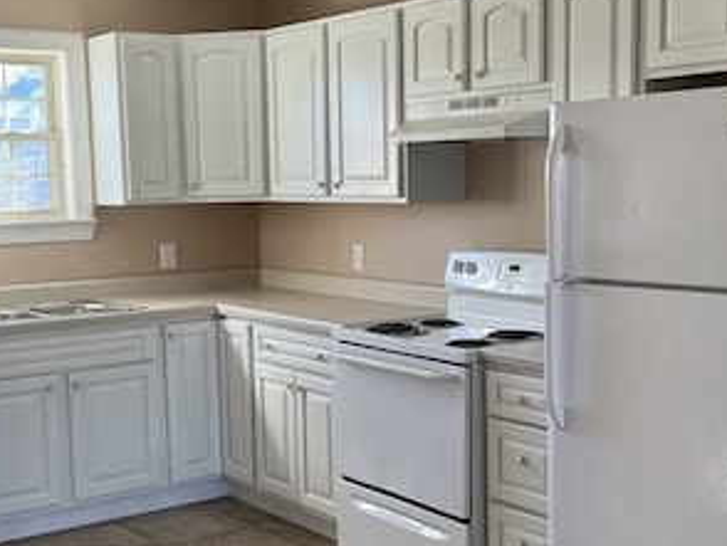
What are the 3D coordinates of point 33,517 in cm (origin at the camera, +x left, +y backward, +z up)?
(137, -459, -101)

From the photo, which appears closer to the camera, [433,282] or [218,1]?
[433,282]

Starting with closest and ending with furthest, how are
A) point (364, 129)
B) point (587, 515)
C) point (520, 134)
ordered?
point (587, 515), point (520, 134), point (364, 129)

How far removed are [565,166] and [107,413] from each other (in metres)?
2.41

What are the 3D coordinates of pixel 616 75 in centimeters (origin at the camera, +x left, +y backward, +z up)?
(-77, -355, 60)

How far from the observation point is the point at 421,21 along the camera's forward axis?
4214mm

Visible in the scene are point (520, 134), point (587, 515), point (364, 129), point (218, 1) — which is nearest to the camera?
point (587, 515)

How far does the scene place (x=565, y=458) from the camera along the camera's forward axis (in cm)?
319

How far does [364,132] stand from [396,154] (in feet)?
0.72

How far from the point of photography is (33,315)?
4.80m

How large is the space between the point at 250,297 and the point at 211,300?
19 cm

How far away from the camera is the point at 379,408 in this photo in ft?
12.9

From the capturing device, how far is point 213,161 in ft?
16.7

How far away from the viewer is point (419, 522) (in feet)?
12.6

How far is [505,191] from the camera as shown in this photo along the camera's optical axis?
4.36 m

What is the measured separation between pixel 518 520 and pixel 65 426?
199cm

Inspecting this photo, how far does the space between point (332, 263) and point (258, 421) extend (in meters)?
0.92

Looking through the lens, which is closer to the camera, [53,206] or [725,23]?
[725,23]

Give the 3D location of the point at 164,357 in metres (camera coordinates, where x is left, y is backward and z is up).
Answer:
(0.86, -4.82, -0.36)

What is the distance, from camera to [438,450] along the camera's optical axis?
371cm

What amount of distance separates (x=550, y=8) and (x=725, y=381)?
4.86ft

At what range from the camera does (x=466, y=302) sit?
4.33 meters

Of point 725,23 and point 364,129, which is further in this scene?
point 364,129
